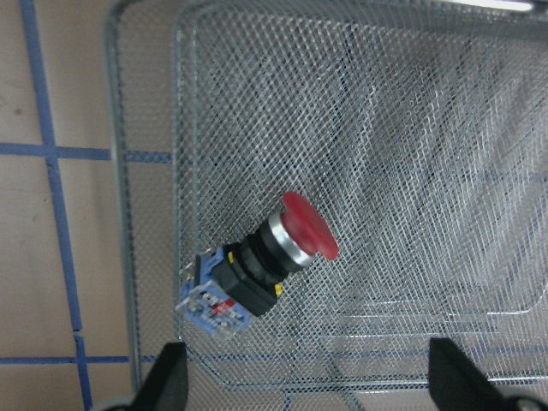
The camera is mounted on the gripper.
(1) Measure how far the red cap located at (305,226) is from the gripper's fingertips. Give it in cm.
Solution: roughly 6.3 centimetres
